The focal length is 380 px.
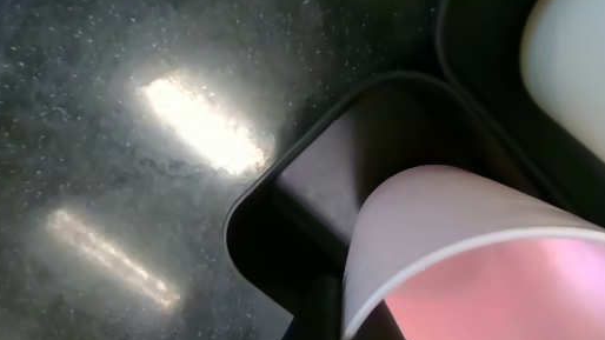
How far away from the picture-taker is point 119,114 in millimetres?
155

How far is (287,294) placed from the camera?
0.583ft

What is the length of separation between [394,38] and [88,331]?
197 millimetres

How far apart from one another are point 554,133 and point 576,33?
6.0 cm

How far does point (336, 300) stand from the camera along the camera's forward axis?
8.5 centimetres

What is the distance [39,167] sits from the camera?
164 millimetres

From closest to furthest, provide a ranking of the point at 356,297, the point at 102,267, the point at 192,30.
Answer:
the point at 356,297
the point at 192,30
the point at 102,267

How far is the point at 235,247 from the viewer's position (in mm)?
171

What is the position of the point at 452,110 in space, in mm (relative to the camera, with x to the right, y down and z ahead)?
(59, -23, 147)

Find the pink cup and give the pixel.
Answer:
[507, 287]

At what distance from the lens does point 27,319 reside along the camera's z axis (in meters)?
0.191

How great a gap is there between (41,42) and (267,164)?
0.095 m

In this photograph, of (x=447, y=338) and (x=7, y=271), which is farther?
(x=7, y=271)

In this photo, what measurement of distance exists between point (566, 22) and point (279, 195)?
11.5cm

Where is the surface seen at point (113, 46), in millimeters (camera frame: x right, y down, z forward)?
(-70, -46, 147)

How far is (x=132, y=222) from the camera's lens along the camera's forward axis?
170 mm

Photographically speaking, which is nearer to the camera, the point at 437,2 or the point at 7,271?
the point at 437,2

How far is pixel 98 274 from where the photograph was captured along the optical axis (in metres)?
0.180
